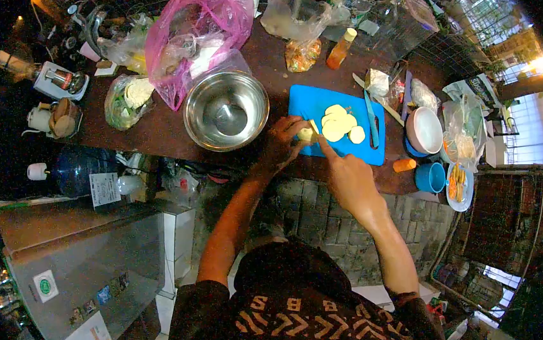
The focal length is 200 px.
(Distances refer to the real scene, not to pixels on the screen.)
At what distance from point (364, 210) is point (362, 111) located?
344mm

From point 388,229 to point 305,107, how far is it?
365mm

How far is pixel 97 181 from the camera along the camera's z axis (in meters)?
0.653

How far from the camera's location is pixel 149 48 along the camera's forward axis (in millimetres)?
368

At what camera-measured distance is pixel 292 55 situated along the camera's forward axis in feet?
1.580

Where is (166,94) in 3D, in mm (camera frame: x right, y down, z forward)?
(-274, -200, 435)

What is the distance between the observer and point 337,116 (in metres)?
0.472

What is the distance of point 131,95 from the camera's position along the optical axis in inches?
17.03

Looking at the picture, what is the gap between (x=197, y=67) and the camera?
47.7 centimetres

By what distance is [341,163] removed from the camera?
0.329 meters

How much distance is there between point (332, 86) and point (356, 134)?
160 mm

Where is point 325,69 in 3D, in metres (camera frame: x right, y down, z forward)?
(0.161, -0.302, 0.519)

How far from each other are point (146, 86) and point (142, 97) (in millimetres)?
37

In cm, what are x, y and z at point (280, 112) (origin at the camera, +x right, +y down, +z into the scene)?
(2.4, -15.3, 50.8)

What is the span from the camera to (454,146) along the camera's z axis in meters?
0.503

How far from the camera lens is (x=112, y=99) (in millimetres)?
415
